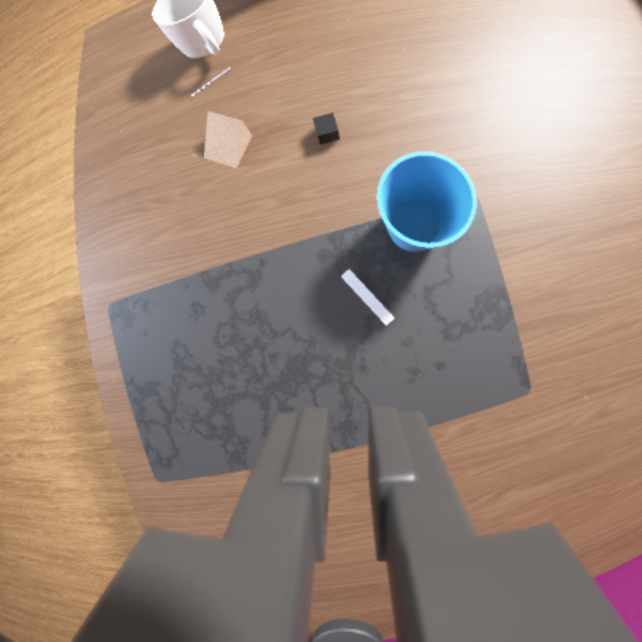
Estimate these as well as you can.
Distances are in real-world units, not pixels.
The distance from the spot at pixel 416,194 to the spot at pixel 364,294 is 111 mm.
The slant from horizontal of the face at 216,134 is 43°.
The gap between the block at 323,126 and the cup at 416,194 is 93 mm.
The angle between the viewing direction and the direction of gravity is 7°.
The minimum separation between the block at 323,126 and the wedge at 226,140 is 72 mm.
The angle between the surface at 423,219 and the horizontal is 0°.
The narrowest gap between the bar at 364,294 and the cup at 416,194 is 51 mm.
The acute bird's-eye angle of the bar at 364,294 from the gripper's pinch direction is 48°.
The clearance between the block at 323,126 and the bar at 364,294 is 141 mm.
